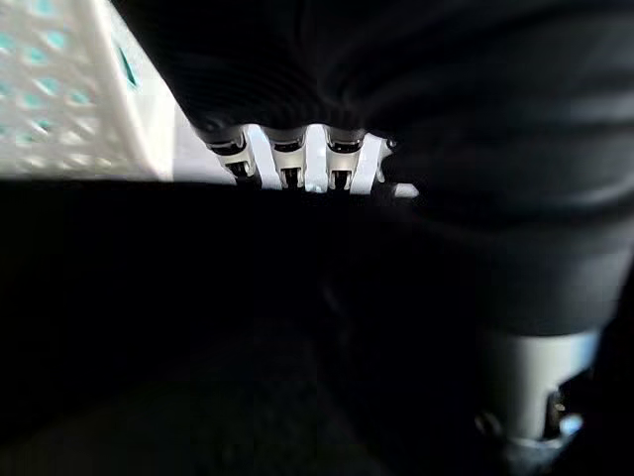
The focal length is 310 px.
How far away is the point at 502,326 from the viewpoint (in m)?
0.076

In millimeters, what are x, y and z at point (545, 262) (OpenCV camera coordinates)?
(44, 1, 62)

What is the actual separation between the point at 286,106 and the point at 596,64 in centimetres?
6.3

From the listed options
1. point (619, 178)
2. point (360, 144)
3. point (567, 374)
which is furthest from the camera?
point (360, 144)

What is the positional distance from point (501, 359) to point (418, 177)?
5.0 centimetres

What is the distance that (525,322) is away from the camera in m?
0.072

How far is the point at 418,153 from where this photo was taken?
0.217 ft

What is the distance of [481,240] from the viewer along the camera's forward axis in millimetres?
67

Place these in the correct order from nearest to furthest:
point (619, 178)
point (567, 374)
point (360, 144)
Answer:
1. point (619, 178)
2. point (567, 374)
3. point (360, 144)

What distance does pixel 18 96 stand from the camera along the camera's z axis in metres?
0.142

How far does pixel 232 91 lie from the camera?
0.078m

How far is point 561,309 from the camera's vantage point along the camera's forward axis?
0.222 feet

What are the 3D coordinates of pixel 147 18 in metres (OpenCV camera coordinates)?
(-0.037, -0.049, 0.064)

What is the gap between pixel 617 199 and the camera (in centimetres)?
5.6

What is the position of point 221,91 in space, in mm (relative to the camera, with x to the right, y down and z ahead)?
(-26, -41, 78)

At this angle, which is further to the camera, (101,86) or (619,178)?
(101,86)

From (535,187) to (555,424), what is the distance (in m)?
0.061

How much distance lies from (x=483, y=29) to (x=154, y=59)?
7.1cm

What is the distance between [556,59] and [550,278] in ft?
0.131

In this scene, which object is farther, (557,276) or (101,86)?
(101,86)

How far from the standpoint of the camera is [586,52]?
0.044 metres

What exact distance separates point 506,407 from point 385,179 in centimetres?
6.7
